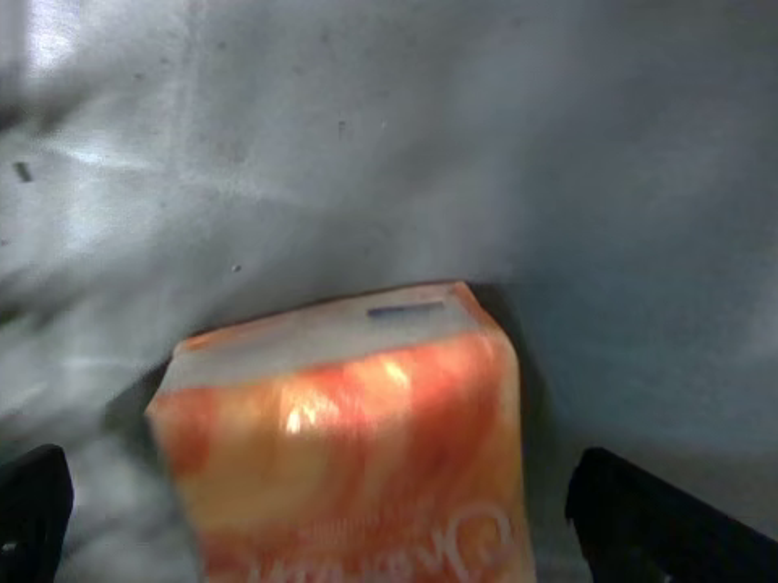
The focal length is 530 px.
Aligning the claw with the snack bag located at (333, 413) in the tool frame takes 0.3 centimetres to the right and 2.3 centimetres up.
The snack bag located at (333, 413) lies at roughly 7.6 centimetres from the camera.
